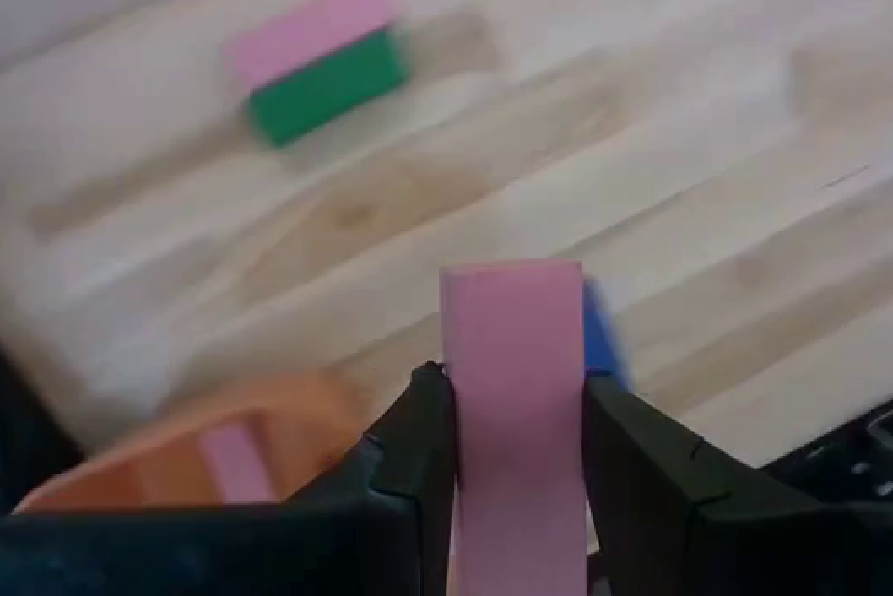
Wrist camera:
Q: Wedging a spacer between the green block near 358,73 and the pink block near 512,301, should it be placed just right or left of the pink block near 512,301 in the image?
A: Left
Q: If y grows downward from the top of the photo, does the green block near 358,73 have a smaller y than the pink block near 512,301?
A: Yes
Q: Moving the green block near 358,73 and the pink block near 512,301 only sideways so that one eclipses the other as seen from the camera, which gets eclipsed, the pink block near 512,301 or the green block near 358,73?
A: The green block
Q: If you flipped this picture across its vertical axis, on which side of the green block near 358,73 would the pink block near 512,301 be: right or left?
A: Left
